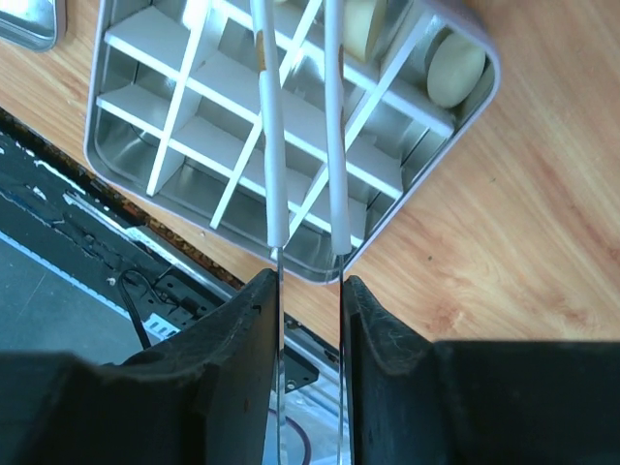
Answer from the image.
From the camera's viewpoint, is the spot at pixel column 394, row 343 closer in than the spot at pixel column 86, row 335? Return a boolean. True
Need the farther of the spot at pixel column 257, row 444 and the spot at pixel column 86, row 364 from the camera. Reply in plain English. It's the spot at pixel column 257, row 444.
depth of the spot at pixel column 489, row 78 relative to the spot at pixel column 37, row 389, how much more
Reply in plain English. Roughly 16.2 cm farther from the camera.
